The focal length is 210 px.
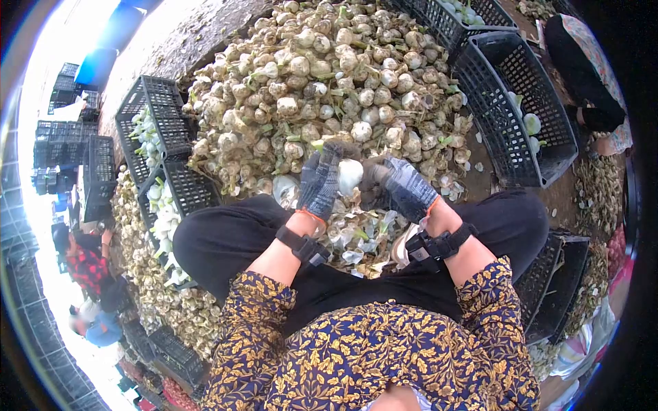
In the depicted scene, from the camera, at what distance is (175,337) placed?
1031 mm

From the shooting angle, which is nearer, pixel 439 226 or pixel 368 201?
pixel 439 226

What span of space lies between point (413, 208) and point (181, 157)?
78.9 cm

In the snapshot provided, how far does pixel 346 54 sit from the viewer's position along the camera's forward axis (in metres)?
0.425

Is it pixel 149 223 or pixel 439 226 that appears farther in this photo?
pixel 149 223

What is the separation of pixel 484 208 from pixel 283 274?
1.170 feet

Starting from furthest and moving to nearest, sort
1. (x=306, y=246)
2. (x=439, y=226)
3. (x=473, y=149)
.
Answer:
1. (x=473, y=149)
2. (x=306, y=246)
3. (x=439, y=226)

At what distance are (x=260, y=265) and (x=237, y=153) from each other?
48.5 cm

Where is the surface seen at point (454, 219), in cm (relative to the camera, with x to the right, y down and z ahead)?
(19.0, 2.0, 24.7)

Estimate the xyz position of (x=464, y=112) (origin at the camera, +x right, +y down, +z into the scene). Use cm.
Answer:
(49.7, -31.3, 53.7)

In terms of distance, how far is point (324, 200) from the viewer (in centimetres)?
30.2

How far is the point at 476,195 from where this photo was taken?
56.4 centimetres

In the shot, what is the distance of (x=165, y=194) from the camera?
2.007 feet

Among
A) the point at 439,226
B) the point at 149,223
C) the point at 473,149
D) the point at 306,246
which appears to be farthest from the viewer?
the point at 149,223

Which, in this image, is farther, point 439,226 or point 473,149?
point 473,149

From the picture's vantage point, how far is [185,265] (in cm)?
28.9

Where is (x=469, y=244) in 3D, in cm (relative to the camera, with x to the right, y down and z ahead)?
(21.0, 5.4, 23.3)

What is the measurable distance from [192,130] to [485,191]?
3.921 feet

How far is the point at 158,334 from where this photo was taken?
3.559 ft

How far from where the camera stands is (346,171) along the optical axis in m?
0.313

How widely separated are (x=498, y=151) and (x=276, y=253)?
28.30 inches

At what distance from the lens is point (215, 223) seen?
31.1 centimetres

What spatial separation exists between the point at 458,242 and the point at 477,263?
4.5cm
